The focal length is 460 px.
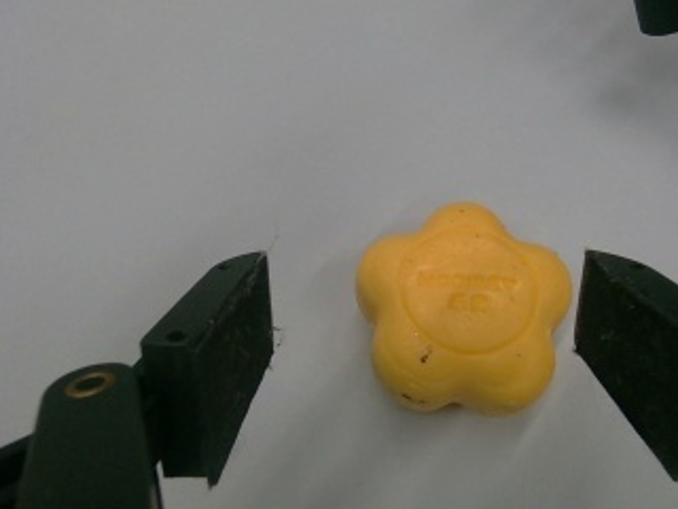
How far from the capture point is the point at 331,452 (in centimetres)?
14.2

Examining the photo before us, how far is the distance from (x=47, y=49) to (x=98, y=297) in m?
0.15

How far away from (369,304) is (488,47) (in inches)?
6.16

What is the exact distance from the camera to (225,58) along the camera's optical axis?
229mm

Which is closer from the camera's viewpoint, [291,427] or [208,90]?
[291,427]

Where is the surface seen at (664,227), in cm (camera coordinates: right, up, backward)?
(12.5, 1.0, -16.5)

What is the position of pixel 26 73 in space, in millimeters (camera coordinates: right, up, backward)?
(-151, 88, -235)

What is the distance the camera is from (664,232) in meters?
0.17

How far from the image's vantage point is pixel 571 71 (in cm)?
20.7

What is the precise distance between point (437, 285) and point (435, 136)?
0.09 meters

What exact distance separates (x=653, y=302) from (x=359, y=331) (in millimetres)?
99

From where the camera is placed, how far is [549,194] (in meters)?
0.18

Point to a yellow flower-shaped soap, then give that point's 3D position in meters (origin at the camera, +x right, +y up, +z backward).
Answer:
[465,308], at (0.035, -0.015, -0.123)

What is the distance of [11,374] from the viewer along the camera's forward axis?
164mm

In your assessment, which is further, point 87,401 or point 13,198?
point 13,198

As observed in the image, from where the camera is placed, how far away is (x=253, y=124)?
0.681 feet

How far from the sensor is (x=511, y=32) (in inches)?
8.74

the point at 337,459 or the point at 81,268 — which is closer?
the point at 337,459
